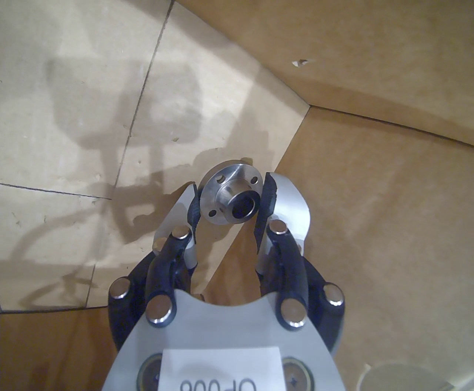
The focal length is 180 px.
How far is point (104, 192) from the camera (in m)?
0.10
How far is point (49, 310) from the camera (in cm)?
12.6
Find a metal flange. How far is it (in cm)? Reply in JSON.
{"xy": [222, 185], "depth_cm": 12.1}
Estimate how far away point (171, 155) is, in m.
0.11
